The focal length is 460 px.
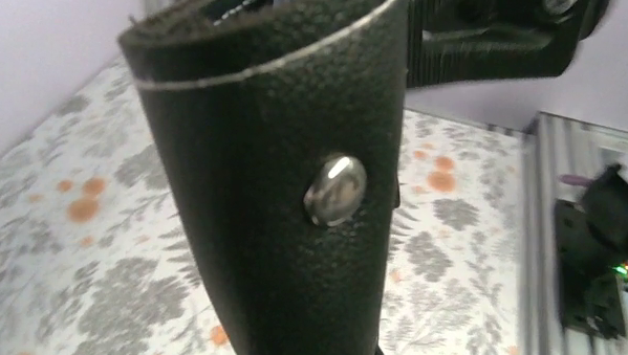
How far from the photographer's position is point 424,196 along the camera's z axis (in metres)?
0.634

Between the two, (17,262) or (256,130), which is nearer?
(256,130)

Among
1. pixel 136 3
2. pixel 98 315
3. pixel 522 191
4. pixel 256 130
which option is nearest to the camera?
pixel 256 130

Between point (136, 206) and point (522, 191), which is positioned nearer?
point (136, 206)

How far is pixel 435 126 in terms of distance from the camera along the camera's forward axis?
0.745 metres

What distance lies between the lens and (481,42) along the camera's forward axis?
0.112 meters

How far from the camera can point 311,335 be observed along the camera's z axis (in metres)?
0.048

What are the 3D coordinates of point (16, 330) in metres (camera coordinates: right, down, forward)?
(-0.308, 0.158, 0.453)

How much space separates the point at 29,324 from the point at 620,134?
0.895 m

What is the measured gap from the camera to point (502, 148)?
2.368 feet

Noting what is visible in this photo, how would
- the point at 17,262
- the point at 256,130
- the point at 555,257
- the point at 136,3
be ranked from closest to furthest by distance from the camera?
the point at 256,130, the point at 17,262, the point at 555,257, the point at 136,3

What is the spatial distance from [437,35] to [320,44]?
0.249 ft

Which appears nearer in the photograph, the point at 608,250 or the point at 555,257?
the point at 608,250

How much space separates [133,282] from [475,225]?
17.07 inches

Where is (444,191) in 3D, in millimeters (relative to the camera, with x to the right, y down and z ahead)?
(184, 20, 644)

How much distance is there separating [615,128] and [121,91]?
32.62 inches

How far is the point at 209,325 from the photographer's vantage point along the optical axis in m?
0.475

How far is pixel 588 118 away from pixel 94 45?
0.838 m

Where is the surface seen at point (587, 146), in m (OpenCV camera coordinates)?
(0.441, -0.050, 0.736)

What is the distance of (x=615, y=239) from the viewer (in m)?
0.477

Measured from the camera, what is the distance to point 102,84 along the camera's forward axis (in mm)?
753

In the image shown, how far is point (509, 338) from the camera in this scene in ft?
1.620

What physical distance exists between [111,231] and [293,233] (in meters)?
0.566
